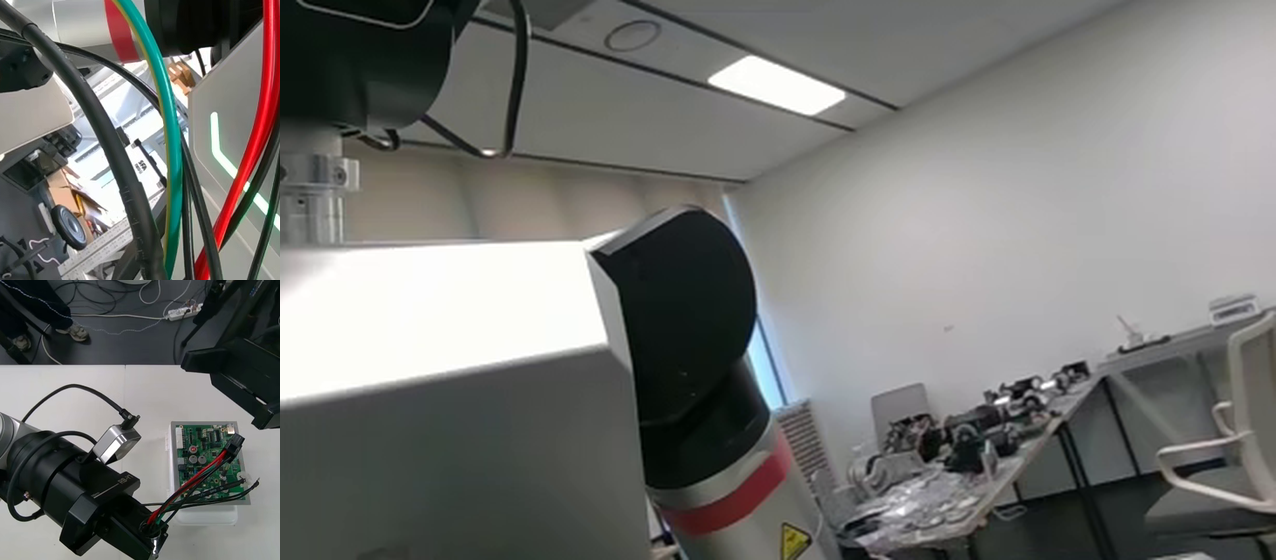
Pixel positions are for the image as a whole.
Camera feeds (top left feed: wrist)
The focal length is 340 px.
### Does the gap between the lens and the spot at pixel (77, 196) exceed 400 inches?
nope

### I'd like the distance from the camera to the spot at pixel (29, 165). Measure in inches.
Estimated at 152.3 inches.

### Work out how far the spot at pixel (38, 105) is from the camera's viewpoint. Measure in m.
The spot at pixel (38, 105) sits about 1.462 meters away.

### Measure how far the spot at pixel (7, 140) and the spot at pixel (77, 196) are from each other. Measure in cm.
That's roughly 319.5 centimeters.

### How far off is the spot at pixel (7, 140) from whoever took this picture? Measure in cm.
About 133.7 centimeters.

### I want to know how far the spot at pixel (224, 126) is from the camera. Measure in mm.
The camera is 167 millimeters from the spot at pixel (224, 126).

